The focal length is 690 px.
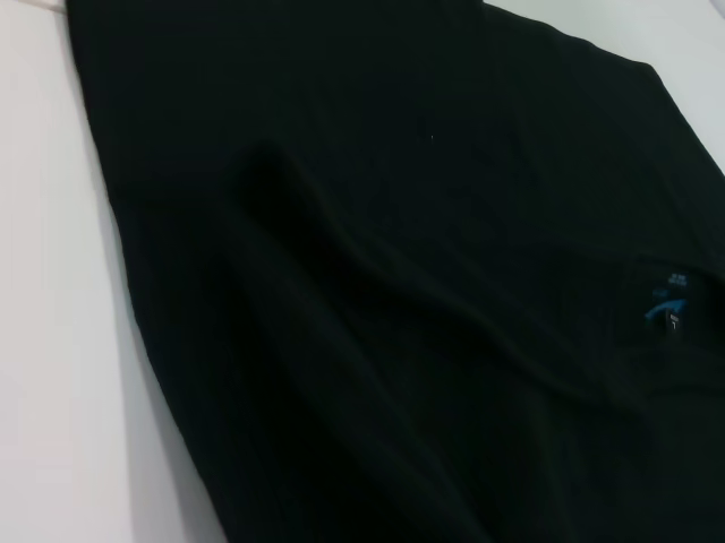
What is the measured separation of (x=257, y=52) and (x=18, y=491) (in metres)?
0.218

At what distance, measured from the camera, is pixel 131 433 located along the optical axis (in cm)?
19.1

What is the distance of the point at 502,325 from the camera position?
0.296 m

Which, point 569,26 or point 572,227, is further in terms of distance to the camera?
point 569,26

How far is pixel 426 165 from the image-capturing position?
345mm

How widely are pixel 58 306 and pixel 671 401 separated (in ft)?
0.915

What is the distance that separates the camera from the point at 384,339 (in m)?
0.260

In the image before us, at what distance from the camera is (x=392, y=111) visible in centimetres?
35.5

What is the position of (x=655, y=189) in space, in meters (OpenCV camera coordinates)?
(0.201, -0.058, 0.466)

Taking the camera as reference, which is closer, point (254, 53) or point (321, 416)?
point (321, 416)

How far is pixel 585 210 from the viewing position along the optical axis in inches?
15.83

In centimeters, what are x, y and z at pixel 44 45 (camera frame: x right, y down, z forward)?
(-11.3, -8.4, 25.4)

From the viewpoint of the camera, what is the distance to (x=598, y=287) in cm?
35.8

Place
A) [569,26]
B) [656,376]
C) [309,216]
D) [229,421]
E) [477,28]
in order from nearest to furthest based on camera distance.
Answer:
[229,421], [309,216], [656,376], [477,28], [569,26]

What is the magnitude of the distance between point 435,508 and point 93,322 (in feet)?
0.389

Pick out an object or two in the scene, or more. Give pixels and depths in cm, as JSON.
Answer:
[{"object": "shirt", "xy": [398, 283], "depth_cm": 26.9}]

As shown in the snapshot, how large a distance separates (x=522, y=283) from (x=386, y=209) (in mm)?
76

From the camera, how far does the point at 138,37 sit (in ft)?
0.915
